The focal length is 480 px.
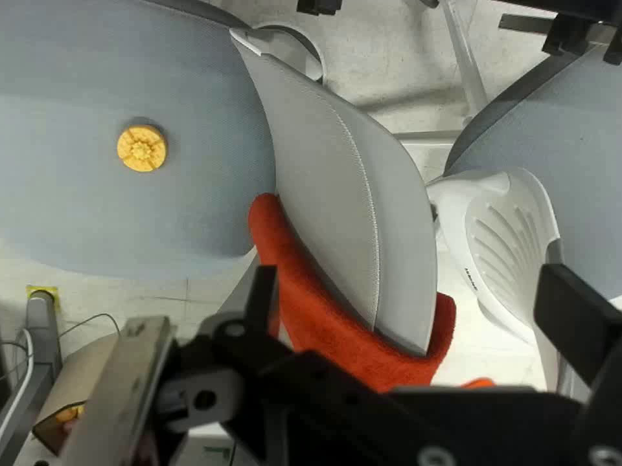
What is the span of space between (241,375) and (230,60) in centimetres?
68.8

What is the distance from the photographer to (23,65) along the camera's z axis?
0.693m

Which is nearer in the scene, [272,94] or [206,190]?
[272,94]

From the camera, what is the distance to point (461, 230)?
2.364 ft

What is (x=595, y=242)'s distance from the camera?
2.703 ft

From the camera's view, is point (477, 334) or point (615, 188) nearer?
point (615, 188)

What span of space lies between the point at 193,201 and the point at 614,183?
702 mm

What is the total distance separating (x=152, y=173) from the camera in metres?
0.779

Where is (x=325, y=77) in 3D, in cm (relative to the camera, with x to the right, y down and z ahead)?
(3.6, -38.7, 118.0)

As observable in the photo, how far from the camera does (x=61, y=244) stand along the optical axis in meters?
0.823

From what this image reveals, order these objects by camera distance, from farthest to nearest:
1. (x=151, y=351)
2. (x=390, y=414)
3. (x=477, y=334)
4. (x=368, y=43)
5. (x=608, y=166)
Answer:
(x=477, y=334) > (x=368, y=43) > (x=608, y=166) > (x=151, y=351) > (x=390, y=414)

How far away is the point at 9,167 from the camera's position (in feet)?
2.483

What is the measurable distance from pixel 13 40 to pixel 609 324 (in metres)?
0.800

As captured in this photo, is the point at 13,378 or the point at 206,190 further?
the point at 13,378

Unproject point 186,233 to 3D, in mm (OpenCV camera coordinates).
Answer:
(-216, 1, 836)

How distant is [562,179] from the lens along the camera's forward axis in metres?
0.772

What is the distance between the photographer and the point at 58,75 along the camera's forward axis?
2.303 feet

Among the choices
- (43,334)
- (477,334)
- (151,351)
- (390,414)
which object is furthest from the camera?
(477,334)

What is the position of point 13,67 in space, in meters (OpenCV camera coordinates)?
(-0.424, -0.237, 0.693)

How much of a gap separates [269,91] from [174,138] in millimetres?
326

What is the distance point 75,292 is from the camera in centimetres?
142.3

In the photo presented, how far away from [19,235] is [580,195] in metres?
0.940

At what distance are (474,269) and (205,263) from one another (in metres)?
0.468
